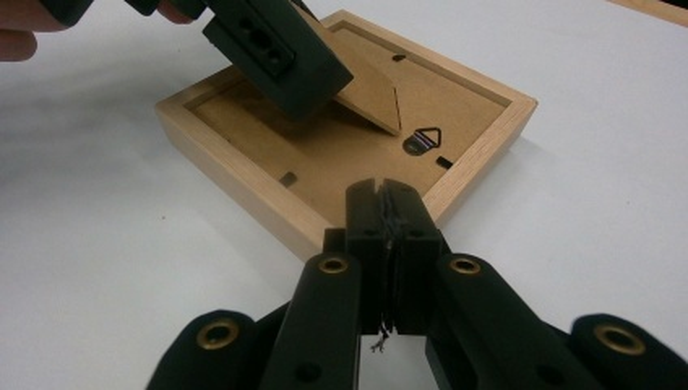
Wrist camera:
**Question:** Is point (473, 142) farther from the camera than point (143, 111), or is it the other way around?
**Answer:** Point (143, 111)

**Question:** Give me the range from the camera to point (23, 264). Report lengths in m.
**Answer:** 0.136 m

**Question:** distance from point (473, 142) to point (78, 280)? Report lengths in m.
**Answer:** 0.164 m

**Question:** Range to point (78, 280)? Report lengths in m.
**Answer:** 0.133 m

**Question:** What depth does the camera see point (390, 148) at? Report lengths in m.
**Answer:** 0.142 m

